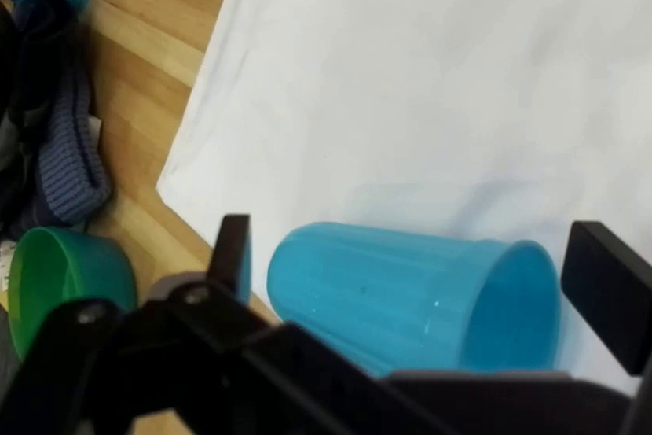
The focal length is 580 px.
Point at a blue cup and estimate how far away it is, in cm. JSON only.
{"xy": [383, 291], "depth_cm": 23.1}
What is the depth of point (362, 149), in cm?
31.5
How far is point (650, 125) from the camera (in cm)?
22.3
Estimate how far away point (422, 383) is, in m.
0.092
